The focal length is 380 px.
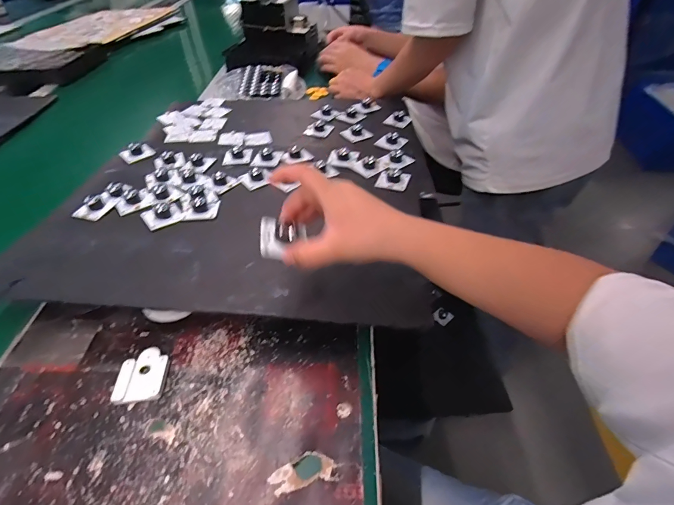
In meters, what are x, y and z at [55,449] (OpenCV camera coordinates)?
(-0.246, 0.172, 0.331)

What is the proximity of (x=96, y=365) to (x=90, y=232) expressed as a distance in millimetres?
172

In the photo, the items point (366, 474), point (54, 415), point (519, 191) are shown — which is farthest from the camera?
point (519, 191)

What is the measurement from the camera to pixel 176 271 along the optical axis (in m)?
0.408

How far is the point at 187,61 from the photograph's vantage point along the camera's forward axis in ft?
6.933

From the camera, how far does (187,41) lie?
6.648ft

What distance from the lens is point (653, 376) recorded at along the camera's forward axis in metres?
0.217

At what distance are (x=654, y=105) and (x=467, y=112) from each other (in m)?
2.233

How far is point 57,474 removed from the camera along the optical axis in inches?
12.47

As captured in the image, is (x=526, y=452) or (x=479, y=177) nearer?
(x=479, y=177)

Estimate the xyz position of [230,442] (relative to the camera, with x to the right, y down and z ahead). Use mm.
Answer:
(-93, 166, 331)

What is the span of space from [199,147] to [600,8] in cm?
66.3

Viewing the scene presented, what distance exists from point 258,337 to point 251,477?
13.5 centimetres

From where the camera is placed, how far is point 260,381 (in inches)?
14.62

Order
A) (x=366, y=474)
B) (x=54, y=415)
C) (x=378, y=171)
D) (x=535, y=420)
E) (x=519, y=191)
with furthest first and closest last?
(x=535, y=420) → (x=519, y=191) → (x=378, y=171) → (x=54, y=415) → (x=366, y=474)

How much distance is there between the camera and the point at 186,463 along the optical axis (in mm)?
321

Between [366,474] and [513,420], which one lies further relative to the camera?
[513,420]

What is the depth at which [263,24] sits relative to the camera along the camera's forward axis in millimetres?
1010

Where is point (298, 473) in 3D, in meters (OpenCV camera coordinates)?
(-0.032, 0.183, 0.314)

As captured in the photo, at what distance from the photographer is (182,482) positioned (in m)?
0.311

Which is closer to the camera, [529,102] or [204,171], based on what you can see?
[204,171]

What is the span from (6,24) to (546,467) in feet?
8.788

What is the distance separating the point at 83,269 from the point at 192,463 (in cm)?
24.1
